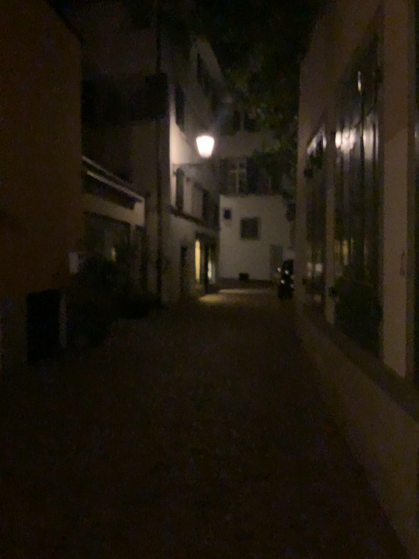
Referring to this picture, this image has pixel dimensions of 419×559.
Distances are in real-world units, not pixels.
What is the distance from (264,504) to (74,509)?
3.82 feet

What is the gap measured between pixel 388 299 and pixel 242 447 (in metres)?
1.75

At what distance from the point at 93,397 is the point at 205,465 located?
1923 mm

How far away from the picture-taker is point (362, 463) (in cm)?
331

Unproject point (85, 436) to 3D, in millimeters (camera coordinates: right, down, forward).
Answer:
(-1037, 1371, 3969)

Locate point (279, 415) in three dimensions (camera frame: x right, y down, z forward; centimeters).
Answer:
(67, 135, 451)

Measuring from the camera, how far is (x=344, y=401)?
4.03m

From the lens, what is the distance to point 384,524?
2.65m

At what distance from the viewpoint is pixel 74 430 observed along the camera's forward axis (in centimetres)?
410

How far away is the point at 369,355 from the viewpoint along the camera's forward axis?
124 inches

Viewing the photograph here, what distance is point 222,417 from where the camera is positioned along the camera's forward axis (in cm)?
447

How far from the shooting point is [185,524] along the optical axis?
8.89 ft

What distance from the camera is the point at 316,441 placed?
3838mm

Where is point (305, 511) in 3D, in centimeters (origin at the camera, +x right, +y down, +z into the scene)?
(58, 141, 282)

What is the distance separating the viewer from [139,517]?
9.16 ft
